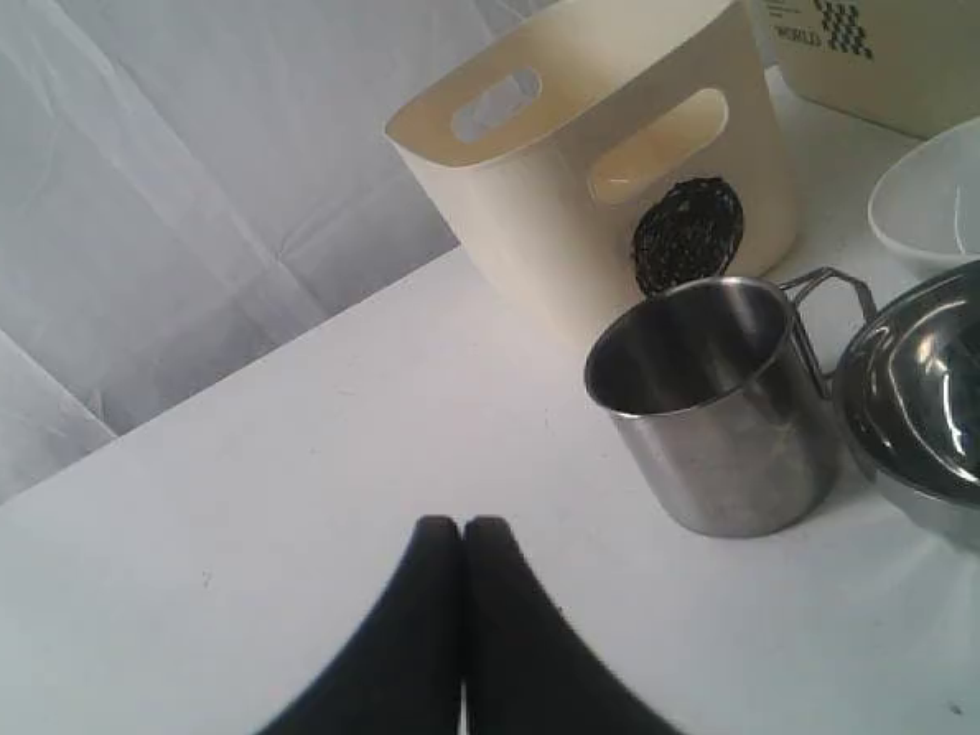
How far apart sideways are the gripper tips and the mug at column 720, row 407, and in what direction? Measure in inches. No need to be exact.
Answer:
Right by 4in.
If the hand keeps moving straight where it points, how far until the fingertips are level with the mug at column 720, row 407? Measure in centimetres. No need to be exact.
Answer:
Approx. 16cm.
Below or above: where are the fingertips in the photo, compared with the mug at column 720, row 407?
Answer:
Below.
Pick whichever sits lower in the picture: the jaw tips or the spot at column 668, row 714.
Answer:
The spot at column 668, row 714.
